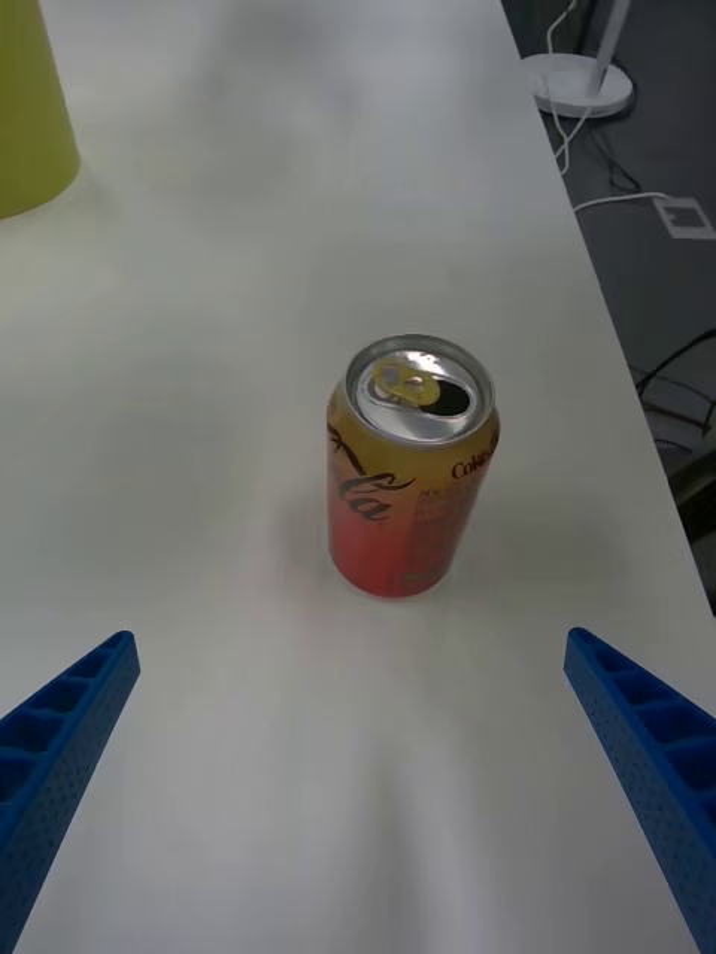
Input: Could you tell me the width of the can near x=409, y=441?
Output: 6.0 centimetres.
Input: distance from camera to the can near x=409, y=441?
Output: 20.0 centimetres.
